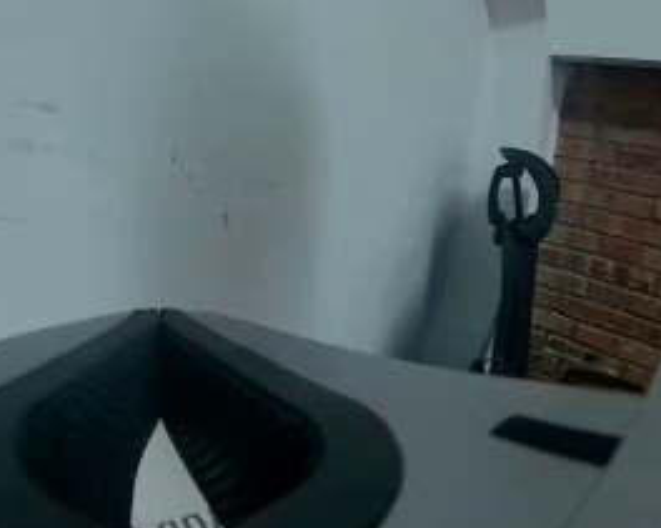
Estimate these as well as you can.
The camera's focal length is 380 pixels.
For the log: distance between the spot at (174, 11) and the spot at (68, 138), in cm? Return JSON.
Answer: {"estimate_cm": 14.7}
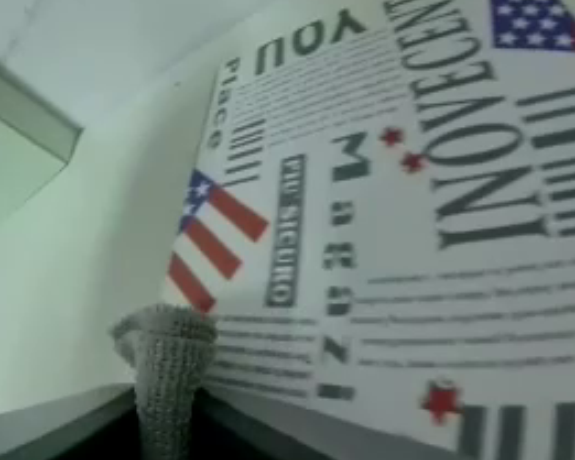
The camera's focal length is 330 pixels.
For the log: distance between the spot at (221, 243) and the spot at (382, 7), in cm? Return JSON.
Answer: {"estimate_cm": 13.8}
